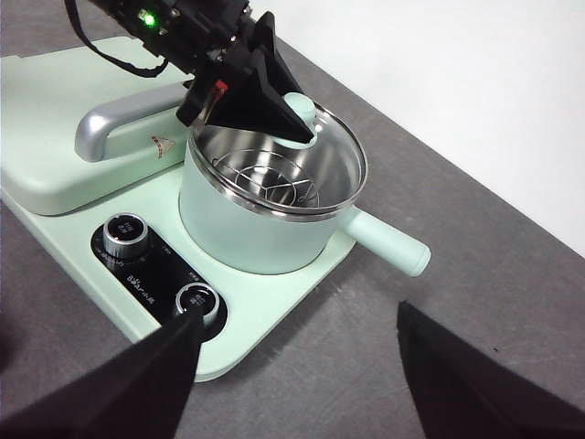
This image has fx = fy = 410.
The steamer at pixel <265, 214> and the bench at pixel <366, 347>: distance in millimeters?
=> 203 millimetres
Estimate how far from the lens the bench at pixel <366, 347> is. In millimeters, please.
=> 424 millimetres
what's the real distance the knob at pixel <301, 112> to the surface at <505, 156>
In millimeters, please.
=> 476 millimetres
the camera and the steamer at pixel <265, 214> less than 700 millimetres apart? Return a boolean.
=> true
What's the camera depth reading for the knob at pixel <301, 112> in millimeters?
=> 318 millimetres
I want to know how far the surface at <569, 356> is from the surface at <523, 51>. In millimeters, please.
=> 415 millimetres
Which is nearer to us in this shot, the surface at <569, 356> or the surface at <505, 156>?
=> the surface at <569, 356>
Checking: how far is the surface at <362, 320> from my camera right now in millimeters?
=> 444 millimetres
